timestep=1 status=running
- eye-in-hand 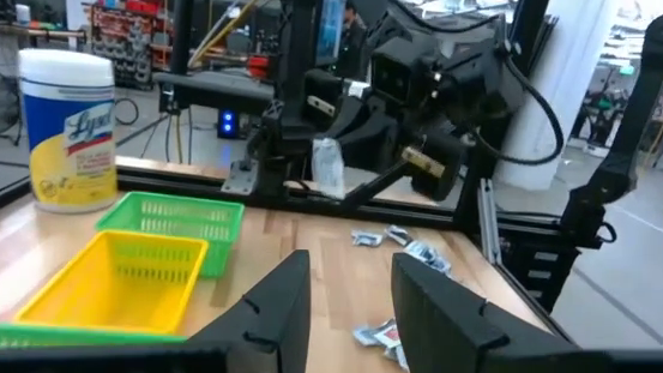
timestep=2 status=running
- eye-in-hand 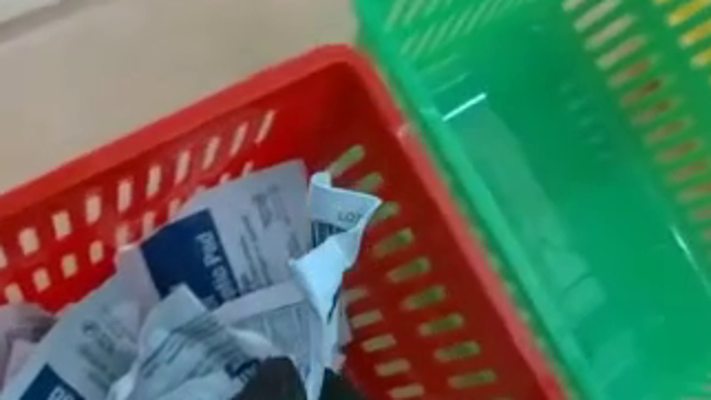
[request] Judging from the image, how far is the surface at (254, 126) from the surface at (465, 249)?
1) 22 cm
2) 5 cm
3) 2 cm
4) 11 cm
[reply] 2)
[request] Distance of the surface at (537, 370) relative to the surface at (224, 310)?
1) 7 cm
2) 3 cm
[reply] 1)
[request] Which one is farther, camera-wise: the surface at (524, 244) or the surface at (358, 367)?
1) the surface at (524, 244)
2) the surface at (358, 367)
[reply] 1)
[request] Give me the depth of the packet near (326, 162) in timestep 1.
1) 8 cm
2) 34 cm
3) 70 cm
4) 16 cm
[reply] 2)
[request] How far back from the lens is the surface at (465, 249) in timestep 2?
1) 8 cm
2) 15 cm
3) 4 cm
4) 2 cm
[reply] 2)
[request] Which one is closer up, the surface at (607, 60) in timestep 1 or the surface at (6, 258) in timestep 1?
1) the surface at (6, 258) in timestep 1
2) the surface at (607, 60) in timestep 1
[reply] 1)
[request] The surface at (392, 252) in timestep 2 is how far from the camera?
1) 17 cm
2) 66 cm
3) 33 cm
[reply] 1)
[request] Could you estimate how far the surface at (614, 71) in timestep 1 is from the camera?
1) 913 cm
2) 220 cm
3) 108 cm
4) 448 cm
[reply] 4)
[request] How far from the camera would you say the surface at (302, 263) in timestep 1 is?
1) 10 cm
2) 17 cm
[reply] 1)
